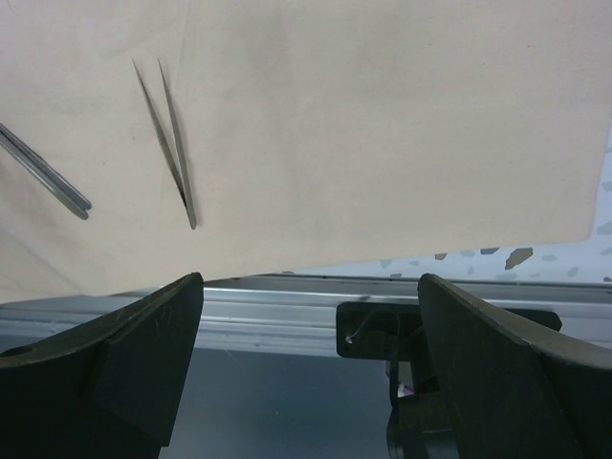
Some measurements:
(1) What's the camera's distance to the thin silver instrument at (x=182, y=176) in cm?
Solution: 29.2 centimeters
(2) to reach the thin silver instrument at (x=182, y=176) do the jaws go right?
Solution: Nope
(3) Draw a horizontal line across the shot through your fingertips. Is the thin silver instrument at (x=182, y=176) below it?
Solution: Nope
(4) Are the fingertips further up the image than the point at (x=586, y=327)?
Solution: Yep
